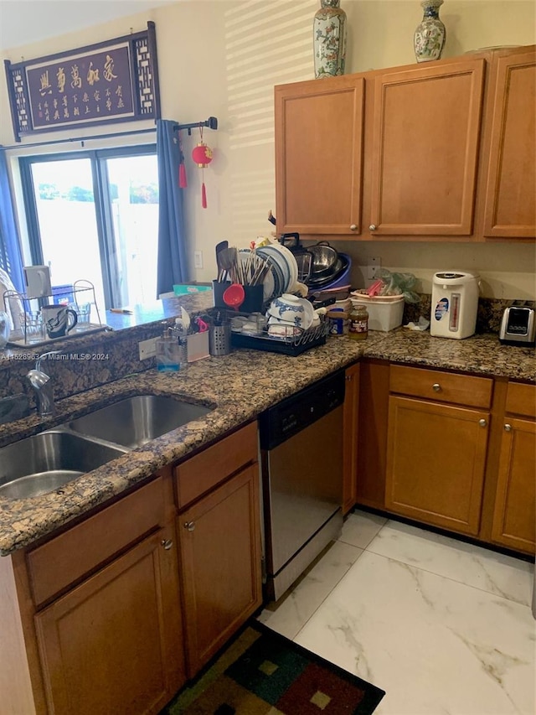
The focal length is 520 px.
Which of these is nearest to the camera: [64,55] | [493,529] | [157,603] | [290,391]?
[157,603]

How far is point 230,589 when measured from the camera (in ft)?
5.75

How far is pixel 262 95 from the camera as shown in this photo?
305cm

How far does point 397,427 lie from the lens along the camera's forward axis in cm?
239

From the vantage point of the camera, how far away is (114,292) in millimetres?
4352

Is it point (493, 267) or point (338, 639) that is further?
point (493, 267)

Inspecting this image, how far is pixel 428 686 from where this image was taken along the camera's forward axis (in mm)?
1690

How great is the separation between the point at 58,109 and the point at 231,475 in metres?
3.54

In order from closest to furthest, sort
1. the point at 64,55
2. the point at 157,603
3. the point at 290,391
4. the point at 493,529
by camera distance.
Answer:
the point at 157,603
the point at 290,391
the point at 493,529
the point at 64,55

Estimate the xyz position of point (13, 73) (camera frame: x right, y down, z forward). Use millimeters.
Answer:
(-2018, -2254, 4090)

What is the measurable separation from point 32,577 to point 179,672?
721 mm

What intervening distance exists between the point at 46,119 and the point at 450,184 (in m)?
3.29

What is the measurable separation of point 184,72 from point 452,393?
8.69 ft

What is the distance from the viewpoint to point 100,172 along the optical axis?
4090mm

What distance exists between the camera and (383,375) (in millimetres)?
2369

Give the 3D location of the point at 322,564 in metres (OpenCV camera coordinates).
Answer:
(0.24, 0.92, 2.29)

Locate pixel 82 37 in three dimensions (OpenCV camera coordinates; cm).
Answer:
(-133, -229, 369)

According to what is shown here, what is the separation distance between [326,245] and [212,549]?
1.83 m

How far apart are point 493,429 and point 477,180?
1067 mm

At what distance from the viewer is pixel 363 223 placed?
2.54 meters

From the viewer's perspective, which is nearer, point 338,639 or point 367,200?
point 338,639

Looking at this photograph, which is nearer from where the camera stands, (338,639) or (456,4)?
(338,639)

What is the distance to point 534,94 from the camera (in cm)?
203
